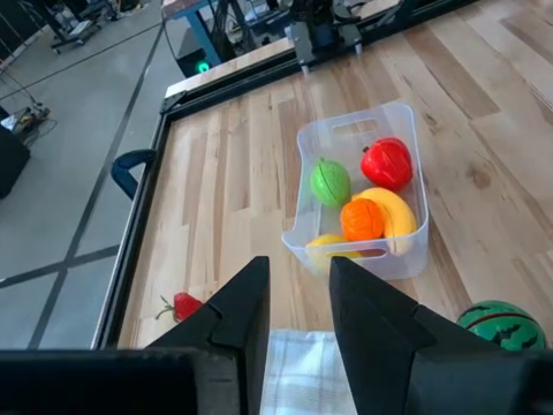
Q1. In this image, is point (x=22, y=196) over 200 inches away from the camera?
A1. Nope.

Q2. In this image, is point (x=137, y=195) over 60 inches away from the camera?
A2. Nope.

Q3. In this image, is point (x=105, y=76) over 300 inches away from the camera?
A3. Nope.

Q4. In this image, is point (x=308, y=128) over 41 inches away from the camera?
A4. Nope.

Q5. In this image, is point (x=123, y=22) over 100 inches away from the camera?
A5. Yep.

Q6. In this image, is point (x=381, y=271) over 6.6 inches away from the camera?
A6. Yep.

